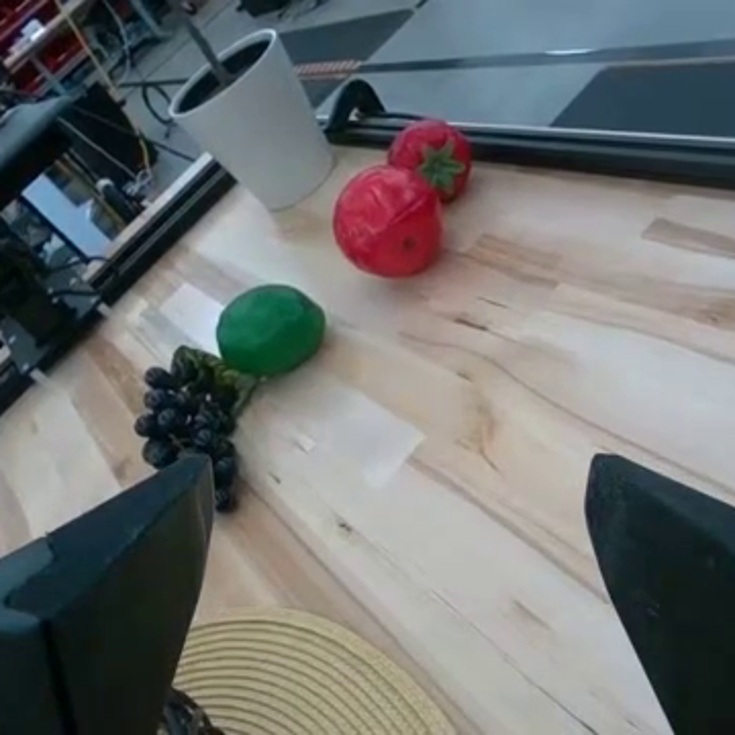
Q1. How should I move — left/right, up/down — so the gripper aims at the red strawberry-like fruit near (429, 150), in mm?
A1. 56 mm right / 38 mm up

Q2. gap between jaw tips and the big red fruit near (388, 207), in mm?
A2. 385 mm

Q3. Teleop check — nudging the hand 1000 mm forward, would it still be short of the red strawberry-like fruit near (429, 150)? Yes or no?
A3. No

